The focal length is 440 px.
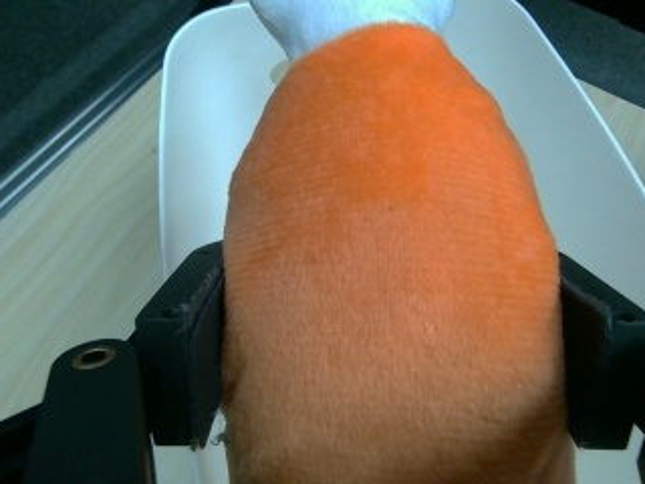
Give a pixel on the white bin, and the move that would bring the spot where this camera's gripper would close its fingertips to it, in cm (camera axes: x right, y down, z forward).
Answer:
(601,190), offset (11.4, -3.1, 8.0)

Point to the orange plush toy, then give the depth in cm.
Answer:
(388, 263), 6.7 cm

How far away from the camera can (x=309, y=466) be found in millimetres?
66

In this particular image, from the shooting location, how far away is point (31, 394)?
0.918 feet

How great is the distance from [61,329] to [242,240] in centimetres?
27.7

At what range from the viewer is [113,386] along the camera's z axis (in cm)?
6.0

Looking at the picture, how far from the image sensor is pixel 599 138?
190 mm

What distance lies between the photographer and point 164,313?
0.07 m

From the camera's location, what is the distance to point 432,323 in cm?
6.5

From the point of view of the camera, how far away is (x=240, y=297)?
0.08 meters

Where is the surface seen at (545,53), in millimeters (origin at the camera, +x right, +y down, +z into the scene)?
(106, -89, 203)

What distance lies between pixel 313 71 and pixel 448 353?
52 millimetres

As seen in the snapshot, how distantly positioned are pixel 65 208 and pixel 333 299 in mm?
328

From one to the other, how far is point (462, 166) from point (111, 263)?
301mm

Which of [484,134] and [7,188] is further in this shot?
[7,188]

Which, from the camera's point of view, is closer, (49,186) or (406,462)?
(406,462)

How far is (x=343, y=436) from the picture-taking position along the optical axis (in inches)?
2.57

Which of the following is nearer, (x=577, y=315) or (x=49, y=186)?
(x=577, y=315)

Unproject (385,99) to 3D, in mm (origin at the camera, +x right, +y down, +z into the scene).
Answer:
(10, -23, 71)
